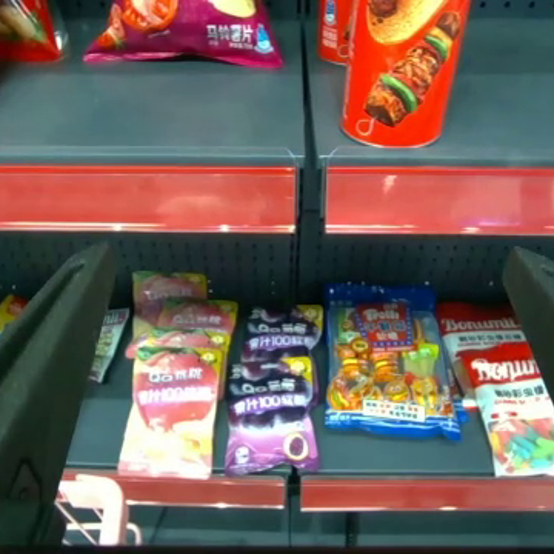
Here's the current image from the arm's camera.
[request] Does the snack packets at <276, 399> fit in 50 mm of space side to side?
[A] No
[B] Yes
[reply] A
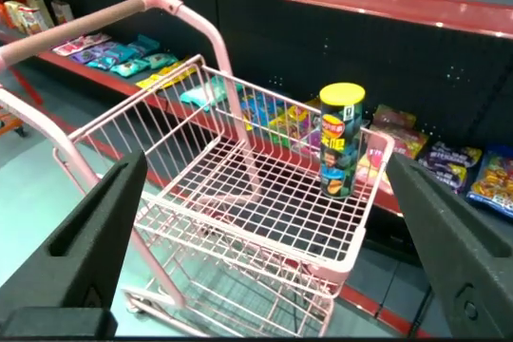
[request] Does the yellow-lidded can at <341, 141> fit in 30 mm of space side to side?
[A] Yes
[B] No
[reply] B
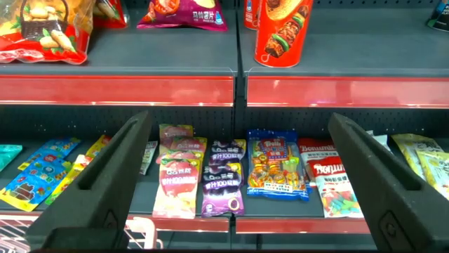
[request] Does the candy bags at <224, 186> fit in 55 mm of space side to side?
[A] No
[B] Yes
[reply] A
